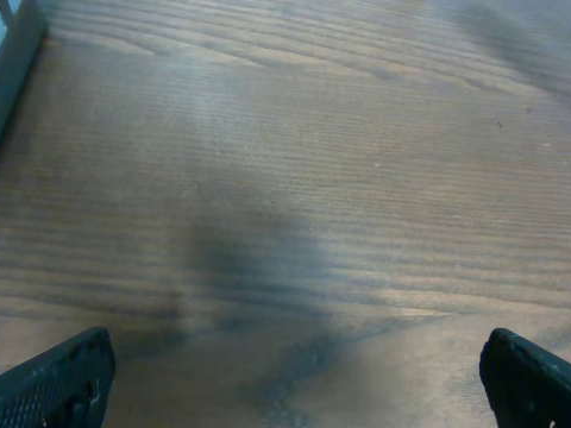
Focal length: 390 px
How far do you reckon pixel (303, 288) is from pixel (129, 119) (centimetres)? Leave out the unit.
14
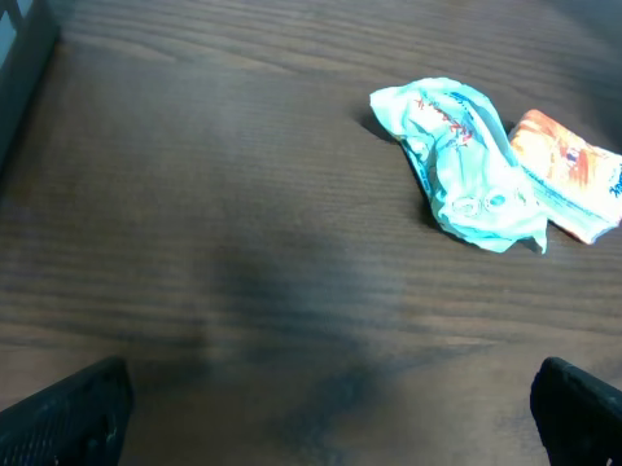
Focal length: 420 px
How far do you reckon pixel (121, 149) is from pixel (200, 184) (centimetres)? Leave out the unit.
5
